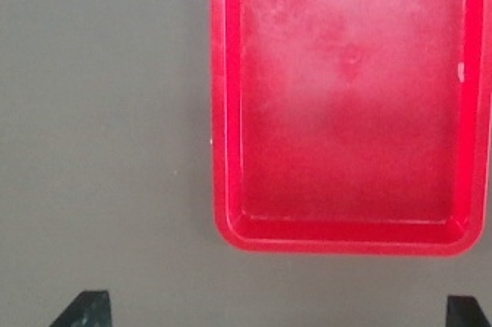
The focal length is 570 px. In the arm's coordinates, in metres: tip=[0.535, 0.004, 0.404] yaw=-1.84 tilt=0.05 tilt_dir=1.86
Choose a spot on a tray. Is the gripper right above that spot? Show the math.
Tray: at (355, 80)
Where the gripper would land: (324, 101)
Error right in the image ~ 0.032 m
Error up in the image ~ 0.021 m
Image right, in the arm's axes = (cos(yaw), sin(yaw)) = (cos(-1.84), sin(-1.84)) = (-0.266, -0.964)
Image up, in the arm's axes = (-sin(yaw), cos(yaw)) = (0.964, -0.266)
Move = error right * image right + error up * image up = 0.032 * (-0.266, -0.964) + 0.021 * (0.964, -0.266) = (0.012, -0.036) m
Target = tip + move = (0.535, 0.004) + (0.012, -0.036) = (0.547, -0.032) m
Distance to move = sqrt(0.012**2 + (-0.036)**2) = 0.038 m
Lined up (within 0.02 m)? 0.038 >= 0.02, so no
